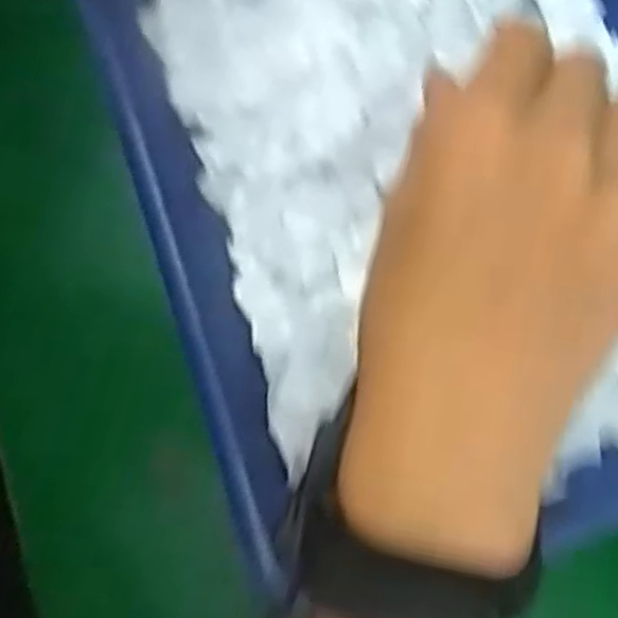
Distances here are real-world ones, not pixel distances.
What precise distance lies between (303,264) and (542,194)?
16.6cm

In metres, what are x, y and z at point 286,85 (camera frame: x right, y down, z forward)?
(-0.010, -0.099, 0.348)

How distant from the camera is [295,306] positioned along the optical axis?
0.346 meters

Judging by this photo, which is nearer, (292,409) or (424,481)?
(424,481)

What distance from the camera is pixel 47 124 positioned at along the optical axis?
1.393 feet

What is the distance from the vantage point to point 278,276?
349 millimetres

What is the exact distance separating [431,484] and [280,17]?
236 millimetres

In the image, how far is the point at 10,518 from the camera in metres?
0.377

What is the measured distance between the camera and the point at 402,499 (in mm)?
204

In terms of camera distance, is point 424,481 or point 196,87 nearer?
point 424,481

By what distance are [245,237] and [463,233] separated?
0.172 metres

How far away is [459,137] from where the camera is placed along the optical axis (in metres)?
0.202

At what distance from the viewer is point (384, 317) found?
0.676 feet

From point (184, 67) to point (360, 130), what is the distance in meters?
0.087

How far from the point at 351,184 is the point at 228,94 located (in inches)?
2.70

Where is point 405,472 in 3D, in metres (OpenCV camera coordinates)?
(0.025, 0.040, 0.204)

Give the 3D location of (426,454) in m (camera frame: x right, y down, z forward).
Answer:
(0.030, 0.035, 0.203)

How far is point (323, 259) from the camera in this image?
34.9cm

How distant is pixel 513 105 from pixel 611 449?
0.648ft

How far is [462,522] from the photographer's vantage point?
201 mm
